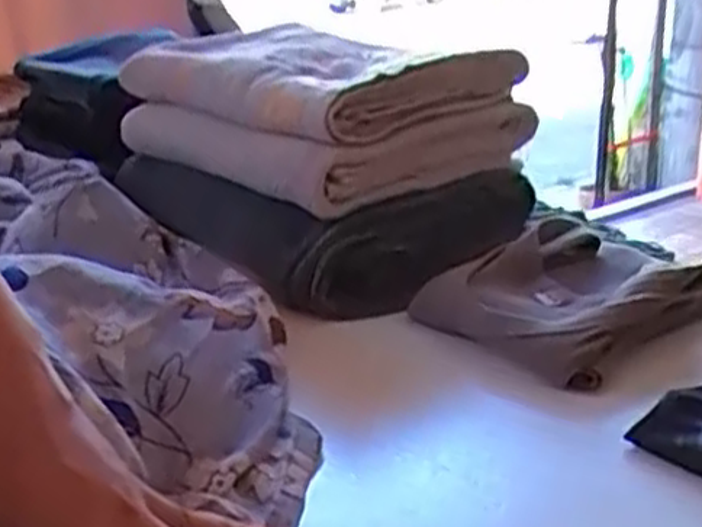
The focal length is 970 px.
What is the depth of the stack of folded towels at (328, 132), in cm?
88.9
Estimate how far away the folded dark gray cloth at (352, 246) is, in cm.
87.7
